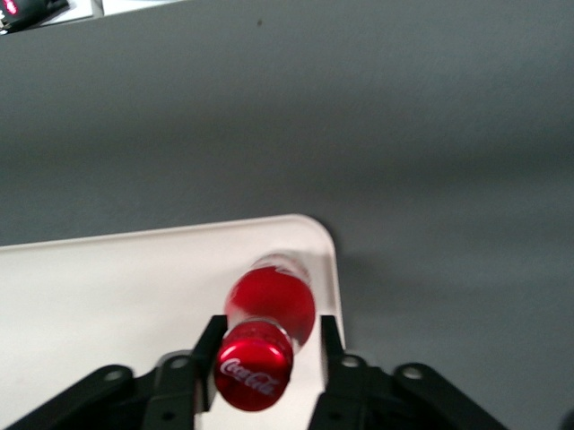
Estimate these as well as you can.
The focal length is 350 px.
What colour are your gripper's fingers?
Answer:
Black
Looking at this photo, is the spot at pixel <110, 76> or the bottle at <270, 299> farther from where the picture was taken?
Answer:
spot at pixel <110, 76>
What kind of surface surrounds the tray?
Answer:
The tray sits on a plain, dark grey surface.
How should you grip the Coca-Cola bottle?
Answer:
Firmly but gently, without crushing it
